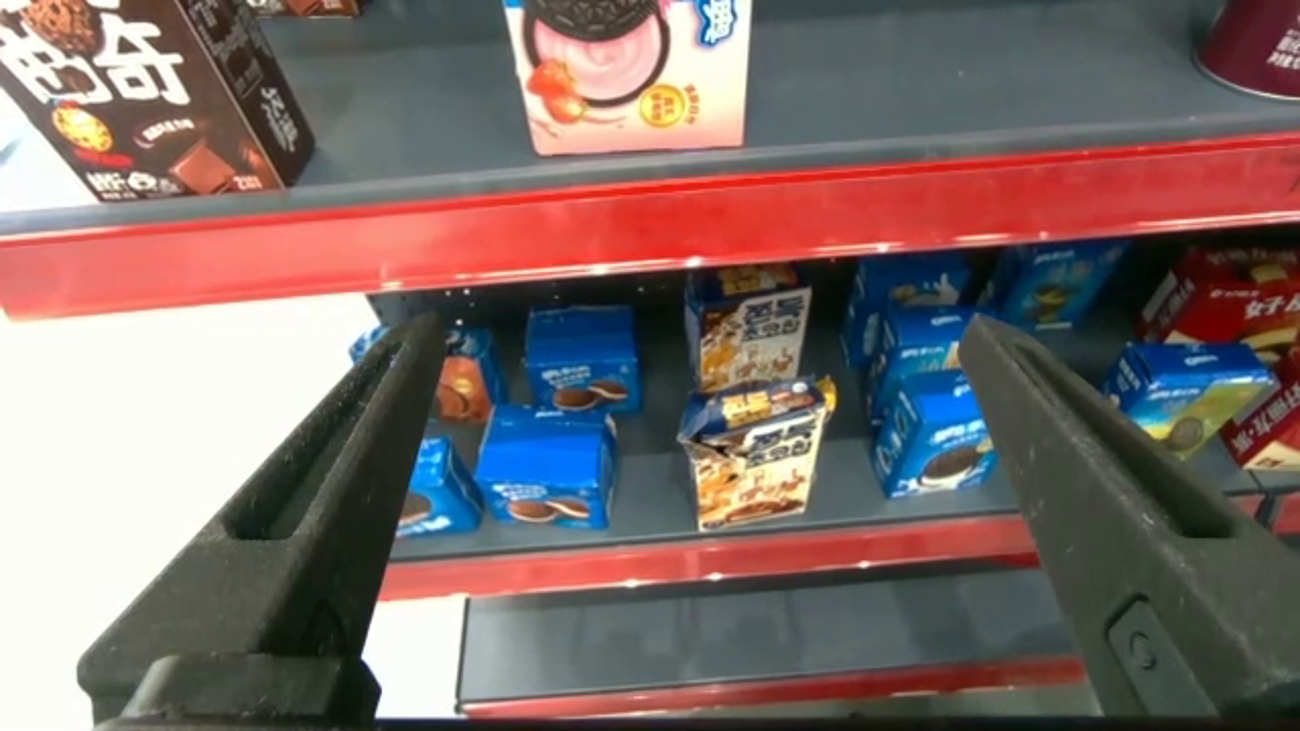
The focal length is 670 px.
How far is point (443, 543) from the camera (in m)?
0.61
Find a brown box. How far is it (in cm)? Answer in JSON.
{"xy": [143, 80], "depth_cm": 24.8}
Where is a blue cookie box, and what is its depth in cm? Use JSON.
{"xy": [931, 427], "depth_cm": 53.4}
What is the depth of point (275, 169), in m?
0.28
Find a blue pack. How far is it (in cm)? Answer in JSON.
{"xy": [549, 453], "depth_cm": 56.2}
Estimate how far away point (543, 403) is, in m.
0.67
